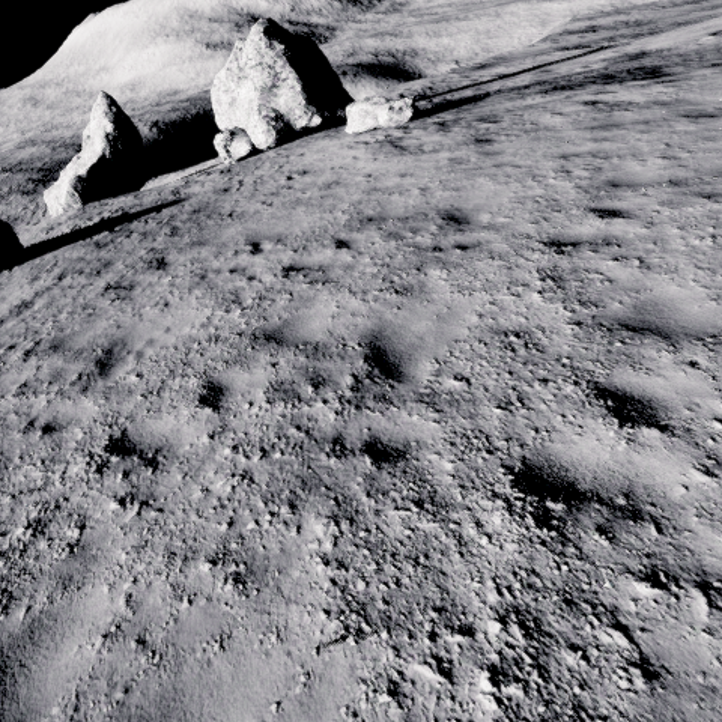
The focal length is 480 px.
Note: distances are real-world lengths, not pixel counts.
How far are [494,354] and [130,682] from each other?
388cm

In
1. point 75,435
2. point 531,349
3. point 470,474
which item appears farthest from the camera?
point 75,435

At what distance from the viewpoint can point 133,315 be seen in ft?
26.7

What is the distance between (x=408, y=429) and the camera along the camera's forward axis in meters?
4.16

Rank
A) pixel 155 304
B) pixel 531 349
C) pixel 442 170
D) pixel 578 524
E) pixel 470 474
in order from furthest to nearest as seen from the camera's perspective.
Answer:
1. pixel 442 170
2. pixel 155 304
3. pixel 531 349
4. pixel 470 474
5. pixel 578 524

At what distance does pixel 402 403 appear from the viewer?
4469 millimetres

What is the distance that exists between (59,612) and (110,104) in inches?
1351

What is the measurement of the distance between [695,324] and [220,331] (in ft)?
18.2

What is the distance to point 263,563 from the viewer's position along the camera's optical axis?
3376 mm

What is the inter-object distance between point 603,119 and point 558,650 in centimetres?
1209

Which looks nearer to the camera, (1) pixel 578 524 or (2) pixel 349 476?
(1) pixel 578 524

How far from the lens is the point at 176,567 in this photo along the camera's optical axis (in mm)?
3526

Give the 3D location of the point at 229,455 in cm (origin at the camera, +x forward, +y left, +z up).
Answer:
(445, 121, -88)

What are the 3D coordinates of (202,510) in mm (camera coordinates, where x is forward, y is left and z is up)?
(3947, 1300, -1241)

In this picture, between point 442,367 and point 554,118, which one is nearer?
point 442,367

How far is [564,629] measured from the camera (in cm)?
253

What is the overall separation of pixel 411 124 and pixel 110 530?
18.8 metres

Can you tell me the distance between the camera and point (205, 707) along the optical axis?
105 inches

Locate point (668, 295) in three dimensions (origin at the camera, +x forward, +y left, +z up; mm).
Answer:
(4810, -3122, 653)

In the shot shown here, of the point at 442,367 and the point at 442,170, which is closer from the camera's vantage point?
the point at 442,367

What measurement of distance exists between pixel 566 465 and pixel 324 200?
950cm

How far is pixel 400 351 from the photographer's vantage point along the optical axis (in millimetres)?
5204

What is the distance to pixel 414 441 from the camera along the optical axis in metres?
4.02
